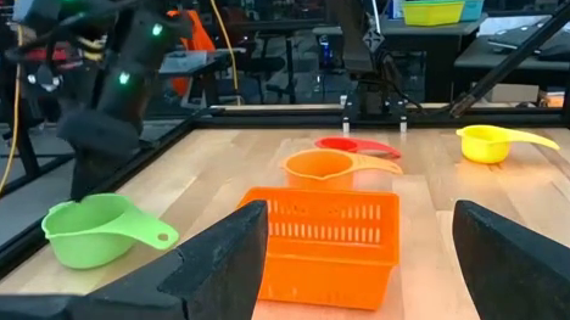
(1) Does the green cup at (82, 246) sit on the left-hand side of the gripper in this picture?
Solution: Yes.
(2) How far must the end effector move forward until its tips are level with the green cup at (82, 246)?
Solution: 0.220 metres.
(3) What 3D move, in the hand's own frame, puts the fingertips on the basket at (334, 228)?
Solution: 0.001 metres right / 0.162 metres down / 0.256 metres forward.
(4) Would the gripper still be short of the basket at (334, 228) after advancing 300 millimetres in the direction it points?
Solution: No.
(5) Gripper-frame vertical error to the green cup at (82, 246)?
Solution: 0.162 metres down.
